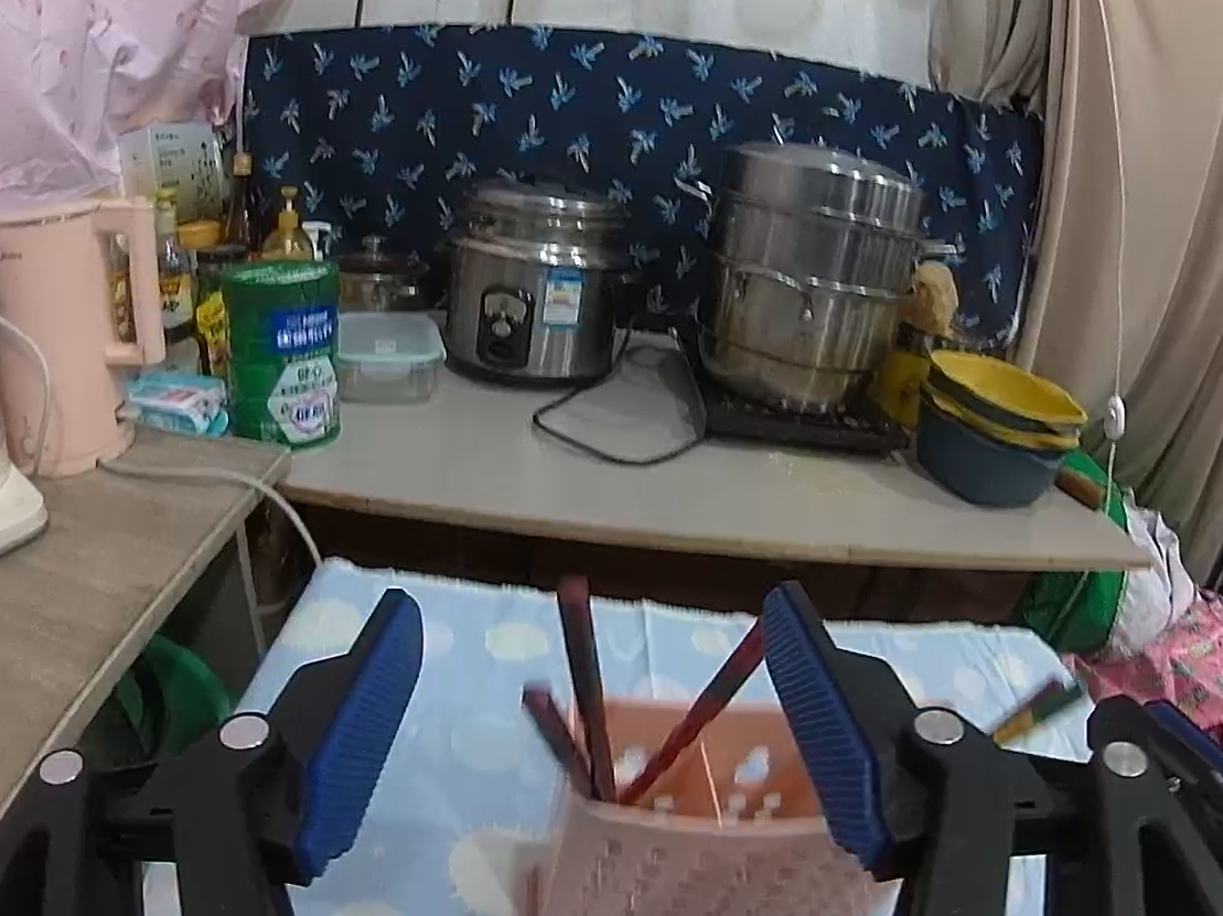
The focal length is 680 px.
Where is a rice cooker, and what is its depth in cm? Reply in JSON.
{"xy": [538, 298], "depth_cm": 84.9}
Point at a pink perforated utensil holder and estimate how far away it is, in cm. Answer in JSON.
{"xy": [704, 860], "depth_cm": 21.6}
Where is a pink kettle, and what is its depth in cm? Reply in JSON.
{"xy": [75, 336], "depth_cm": 47.0}
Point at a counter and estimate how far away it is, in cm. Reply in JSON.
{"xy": [698, 496], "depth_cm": 69.5}
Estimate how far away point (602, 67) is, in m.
0.993
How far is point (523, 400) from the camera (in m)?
0.878
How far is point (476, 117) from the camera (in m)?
1.032
